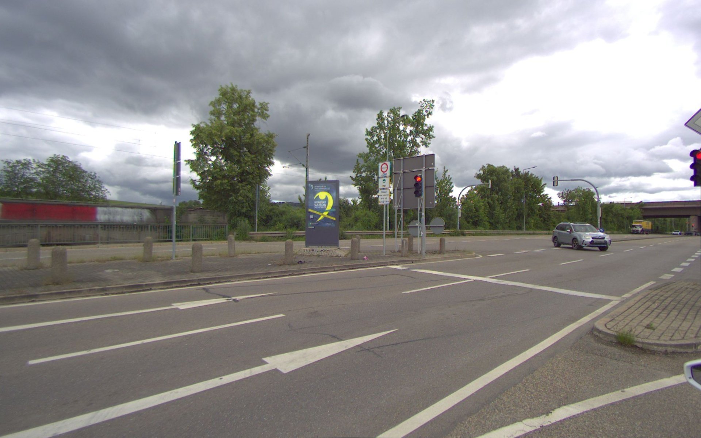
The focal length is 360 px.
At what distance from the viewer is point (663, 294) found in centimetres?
695

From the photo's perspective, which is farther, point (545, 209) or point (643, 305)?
point (545, 209)

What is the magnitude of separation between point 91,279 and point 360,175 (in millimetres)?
29069

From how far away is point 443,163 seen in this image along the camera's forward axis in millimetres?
47059

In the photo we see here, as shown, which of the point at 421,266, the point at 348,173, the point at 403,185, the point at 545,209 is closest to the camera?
the point at 421,266

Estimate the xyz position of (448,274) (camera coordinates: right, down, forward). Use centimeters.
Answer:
(267, 142, 1010)

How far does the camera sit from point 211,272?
877 cm

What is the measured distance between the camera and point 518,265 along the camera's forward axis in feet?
40.6

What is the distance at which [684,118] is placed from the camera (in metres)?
9.37

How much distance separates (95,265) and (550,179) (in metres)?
41.6

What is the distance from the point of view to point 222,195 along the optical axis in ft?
81.3

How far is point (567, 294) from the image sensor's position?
7.73 meters

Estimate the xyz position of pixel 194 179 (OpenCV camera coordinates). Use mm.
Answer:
(-11048, -2822, 24944)

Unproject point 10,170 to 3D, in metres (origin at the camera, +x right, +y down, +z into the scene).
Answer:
(-36.98, -5.31, 38.75)

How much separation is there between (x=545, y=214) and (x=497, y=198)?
79.5 ft

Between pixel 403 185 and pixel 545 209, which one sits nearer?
pixel 403 185

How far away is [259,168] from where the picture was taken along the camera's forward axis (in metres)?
25.7

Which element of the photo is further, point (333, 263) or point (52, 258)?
point (333, 263)

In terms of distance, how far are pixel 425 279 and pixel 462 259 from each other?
5.37 m

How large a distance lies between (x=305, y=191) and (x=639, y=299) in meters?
11.4

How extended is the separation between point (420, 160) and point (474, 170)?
41231 millimetres

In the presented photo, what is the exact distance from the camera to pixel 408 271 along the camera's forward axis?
10.7 m

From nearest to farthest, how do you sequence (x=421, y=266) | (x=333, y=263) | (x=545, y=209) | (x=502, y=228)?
(x=333, y=263) → (x=421, y=266) → (x=502, y=228) → (x=545, y=209)
